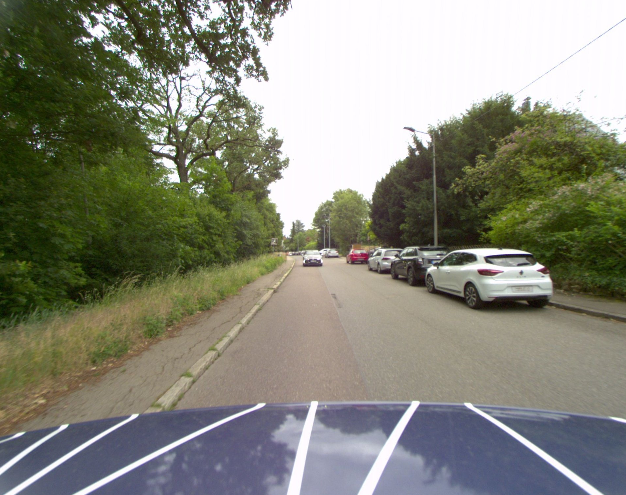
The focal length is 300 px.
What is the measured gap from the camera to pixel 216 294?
8.89m

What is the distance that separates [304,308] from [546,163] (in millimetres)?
8828

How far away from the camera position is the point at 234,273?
12.4 meters

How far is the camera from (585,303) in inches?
284

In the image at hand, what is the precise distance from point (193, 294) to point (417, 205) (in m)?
14.2

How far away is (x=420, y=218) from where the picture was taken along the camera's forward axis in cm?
1833

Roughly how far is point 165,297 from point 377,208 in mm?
19911

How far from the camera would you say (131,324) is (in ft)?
16.4

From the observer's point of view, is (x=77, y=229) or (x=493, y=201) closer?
(x=77, y=229)

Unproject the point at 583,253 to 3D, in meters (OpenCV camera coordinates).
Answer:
(7.10, 0.16, 7.77)

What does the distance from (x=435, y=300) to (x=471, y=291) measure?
6.16 ft

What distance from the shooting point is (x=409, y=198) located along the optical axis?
1904 centimetres

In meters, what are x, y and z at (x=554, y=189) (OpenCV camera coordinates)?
(8.35, -2.01, 10.27)

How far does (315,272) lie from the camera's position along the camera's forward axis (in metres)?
20.7

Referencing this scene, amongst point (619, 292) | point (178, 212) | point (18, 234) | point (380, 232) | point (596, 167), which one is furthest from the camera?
point (380, 232)

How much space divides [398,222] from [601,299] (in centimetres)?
1419

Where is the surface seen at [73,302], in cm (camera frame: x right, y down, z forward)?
(-799, 183, 1002)

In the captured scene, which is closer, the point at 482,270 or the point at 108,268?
the point at 482,270

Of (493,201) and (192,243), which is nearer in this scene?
(493,201)

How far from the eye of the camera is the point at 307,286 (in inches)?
520

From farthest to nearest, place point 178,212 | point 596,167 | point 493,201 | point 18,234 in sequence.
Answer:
point 178,212 → point 493,201 → point 596,167 → point 18,234

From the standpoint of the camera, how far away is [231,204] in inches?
688

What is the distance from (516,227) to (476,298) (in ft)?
16.4
